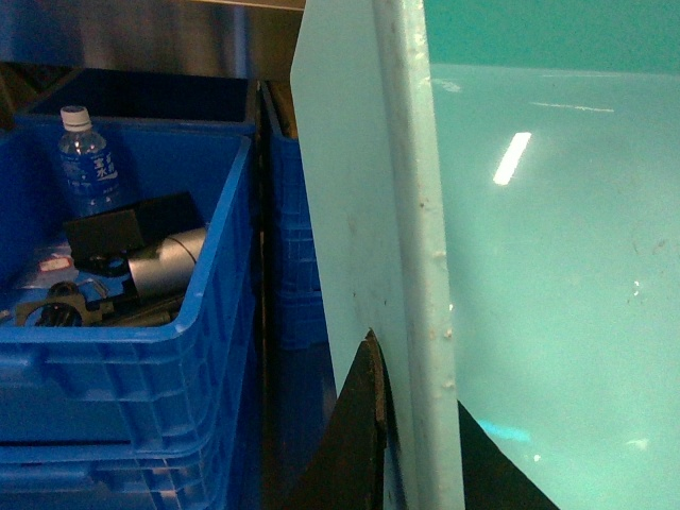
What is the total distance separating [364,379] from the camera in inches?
3.12

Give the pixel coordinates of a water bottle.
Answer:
[86,159]

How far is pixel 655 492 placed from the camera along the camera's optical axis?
0.168 meters

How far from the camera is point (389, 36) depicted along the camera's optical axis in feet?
0.197

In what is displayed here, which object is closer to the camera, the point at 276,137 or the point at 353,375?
the point at 353,375

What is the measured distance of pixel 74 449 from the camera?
409 mm

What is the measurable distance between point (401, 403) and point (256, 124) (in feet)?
2.357

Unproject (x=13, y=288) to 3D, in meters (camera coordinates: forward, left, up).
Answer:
(0.584, 0.462, -0.032)

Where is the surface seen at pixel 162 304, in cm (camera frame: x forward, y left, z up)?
(54.5, 24.0, -5.0)

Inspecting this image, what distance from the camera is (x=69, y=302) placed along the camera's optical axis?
54.3 centimetres

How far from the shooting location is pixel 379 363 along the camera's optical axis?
83 mm

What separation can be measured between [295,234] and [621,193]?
1.777 feet

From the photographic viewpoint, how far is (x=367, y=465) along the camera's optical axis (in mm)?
63

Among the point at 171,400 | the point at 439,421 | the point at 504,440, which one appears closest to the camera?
the point at 439,421

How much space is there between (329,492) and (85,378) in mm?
366

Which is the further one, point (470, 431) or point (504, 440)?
point (504, 440)

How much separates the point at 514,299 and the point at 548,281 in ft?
0.059

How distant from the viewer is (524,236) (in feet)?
0.570

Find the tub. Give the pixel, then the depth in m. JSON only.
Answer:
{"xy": [553, 267], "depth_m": 0.175}
